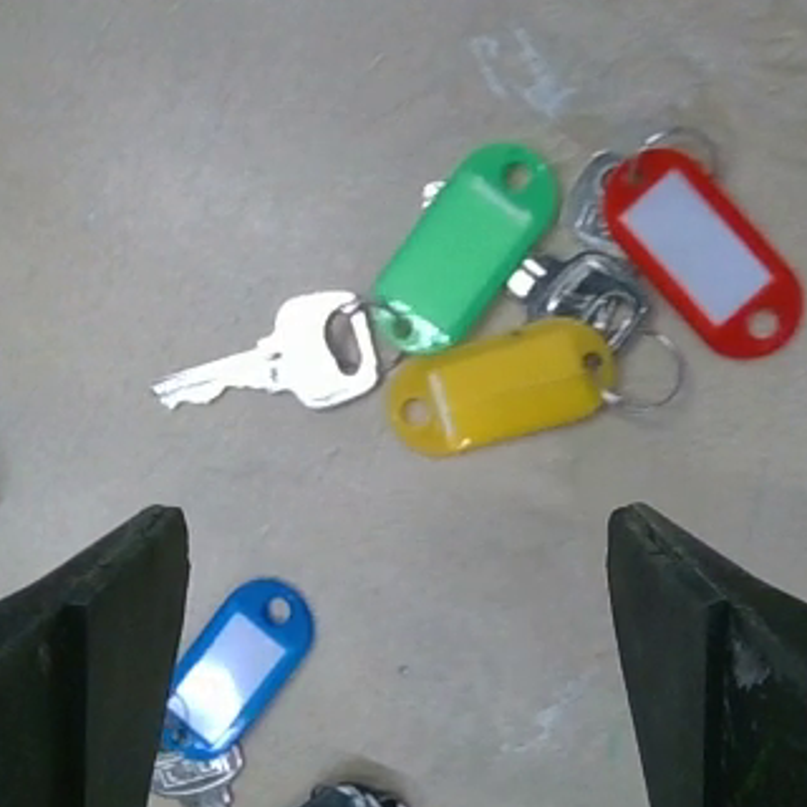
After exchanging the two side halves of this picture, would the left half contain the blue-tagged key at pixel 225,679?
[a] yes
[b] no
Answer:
b
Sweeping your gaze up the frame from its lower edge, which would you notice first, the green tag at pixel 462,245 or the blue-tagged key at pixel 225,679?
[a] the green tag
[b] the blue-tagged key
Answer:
b
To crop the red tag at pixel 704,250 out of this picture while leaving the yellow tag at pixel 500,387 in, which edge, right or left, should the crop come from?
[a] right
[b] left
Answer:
a
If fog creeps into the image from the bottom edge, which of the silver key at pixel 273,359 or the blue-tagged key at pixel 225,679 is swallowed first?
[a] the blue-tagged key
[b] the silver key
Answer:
a
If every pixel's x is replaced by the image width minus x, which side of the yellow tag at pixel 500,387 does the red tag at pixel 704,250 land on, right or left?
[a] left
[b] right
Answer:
a
